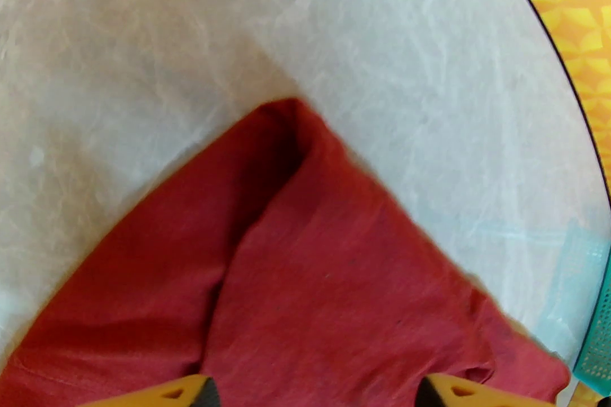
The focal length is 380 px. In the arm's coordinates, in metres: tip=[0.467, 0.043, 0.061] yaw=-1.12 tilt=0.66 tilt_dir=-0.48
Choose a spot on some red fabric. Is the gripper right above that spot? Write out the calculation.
Red fabric: pixel (270, 272)
Where the gripper would land: (221, 316)
Gap right in the picture ~ 0.020 m
Gap up in the picture ~ 0.014 m
Picture right, in the arm's axes = (cos(yaw), sin(yaw)) = (cos(-1.12), sin(-1.12)) = (0.436, -0.900)
Picture up, in the arm's axes = (-sin(yaw), cos(yaw)) = (0.900, 0.436)
Move = gap right * picture right + gap up * picture up = 0.020 * (0.436, -0.900) + 0.014 * (0.900, 0.436) = (0.021, -0.012) m
Target = tip + move = (0.467, 0.043) + (0.021, -0.012) = (0.488, 0.031) m
Distance to move = sqrt(0.021**2 + (-0.012)**2) = 0.024 m
Lined up (within 0.02 m)? 0.024 >= 0.02, so no
